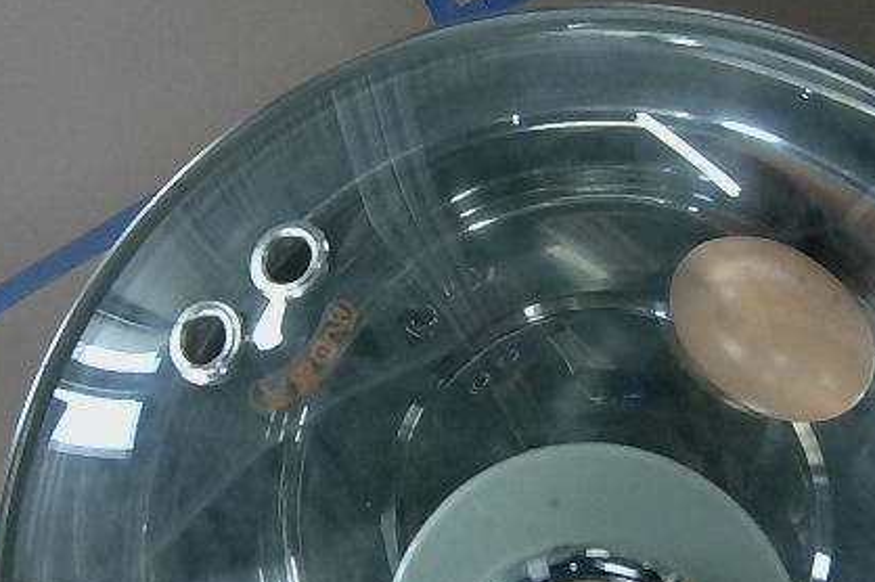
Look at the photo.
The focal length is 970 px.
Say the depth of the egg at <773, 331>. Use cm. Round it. The camera is 25 cm from the egg at <773, 331>.
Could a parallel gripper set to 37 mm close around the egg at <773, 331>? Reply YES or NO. NO
